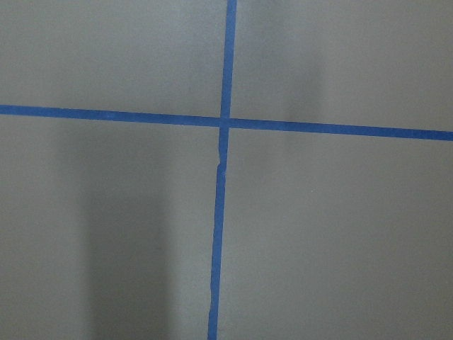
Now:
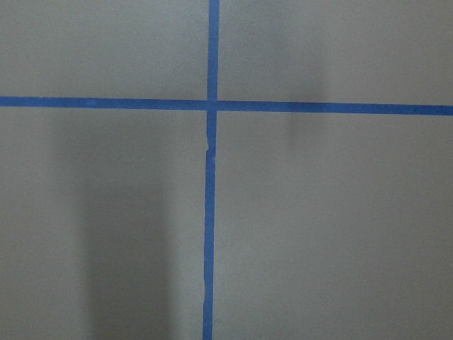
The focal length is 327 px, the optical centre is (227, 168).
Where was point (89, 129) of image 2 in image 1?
[105, 140]
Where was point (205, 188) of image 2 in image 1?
[215, 201]
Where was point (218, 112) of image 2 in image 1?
[230, 129]
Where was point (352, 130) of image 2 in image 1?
[354, 151]
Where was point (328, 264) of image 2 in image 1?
[329, 276]
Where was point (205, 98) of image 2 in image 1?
[218, 116]
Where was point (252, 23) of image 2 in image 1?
[265, 47]
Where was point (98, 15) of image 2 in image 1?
[119, 33]
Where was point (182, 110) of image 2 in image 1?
[196, 126]
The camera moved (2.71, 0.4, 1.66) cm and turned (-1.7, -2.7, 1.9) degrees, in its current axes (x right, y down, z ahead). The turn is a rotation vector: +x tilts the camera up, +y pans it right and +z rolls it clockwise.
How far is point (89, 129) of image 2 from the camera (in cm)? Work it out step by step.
Match in image 1: (105, 140)
Lens distortion: small
Without the rotation = (105, 140) rotated by (1.7, 2.7, -1.9) degrees = (121, 134)
Disparity in x = 121 - 89 = 32 px
Pixels from centre = 121 - 227 = -106 px
Depth = (focal length × move right - pixels from centre × move ahead) / disparity = (327 × 2.71 - (-106) × 1.66) / 32 = (886.17 - (-175.96)) / 32 = 1062.13 / 32 = 33.2 cm
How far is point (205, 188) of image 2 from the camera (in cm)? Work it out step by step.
Match in image 1: (215, 201)
Lens distortion: small
Without the rotation = (215, 201) rotated by (1.7, 2.7, -1.9) degrees = (231, 191)
Disparity in x = 231 - 205 = 26 px
Pixels from centre = 231 - 227 = 4 px
Depth = (focal length × move right - pixels from centre × move ahead) / disparity = (327 × 2.71 - 4 × 1.66) / 26 = (886.17 - 6.64) / 26 = 879.53 / 26 = 33.8 cm
